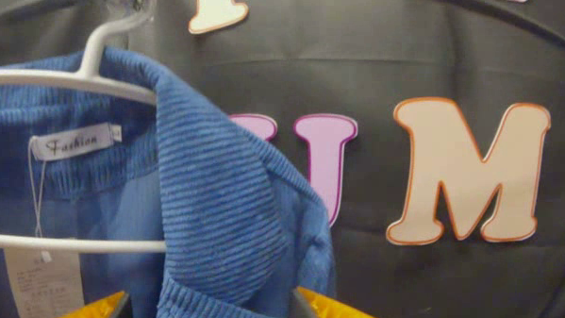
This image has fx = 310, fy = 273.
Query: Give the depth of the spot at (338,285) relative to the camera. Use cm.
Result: 57.2 centimeters
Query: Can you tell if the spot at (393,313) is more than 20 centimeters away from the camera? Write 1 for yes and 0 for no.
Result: 1
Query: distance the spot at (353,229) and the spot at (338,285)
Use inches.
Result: 5.5 inches
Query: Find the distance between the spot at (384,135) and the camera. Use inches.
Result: 21.3 inches
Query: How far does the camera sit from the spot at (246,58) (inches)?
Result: 24.5 inches
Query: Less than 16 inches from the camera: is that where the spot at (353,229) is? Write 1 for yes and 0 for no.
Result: 0
